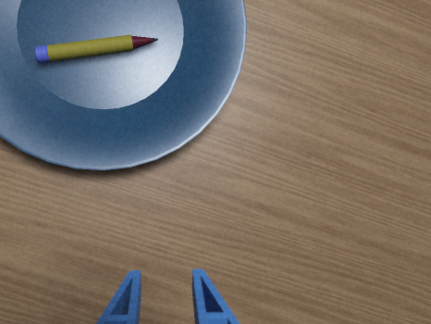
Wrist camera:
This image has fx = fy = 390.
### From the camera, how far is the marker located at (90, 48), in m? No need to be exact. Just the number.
0.32

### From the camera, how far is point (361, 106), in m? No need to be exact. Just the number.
0.39

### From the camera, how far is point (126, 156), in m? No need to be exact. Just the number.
0.32

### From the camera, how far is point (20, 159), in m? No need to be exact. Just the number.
0.32

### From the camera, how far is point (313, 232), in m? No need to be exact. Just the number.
0.38

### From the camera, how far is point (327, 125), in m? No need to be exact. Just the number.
0.38

